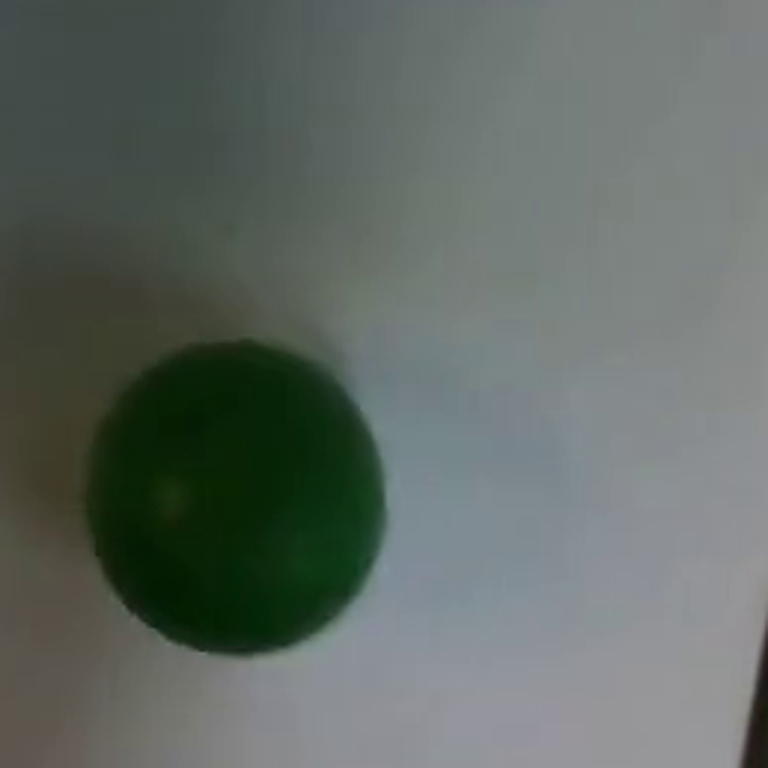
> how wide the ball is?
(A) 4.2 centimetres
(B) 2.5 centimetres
A
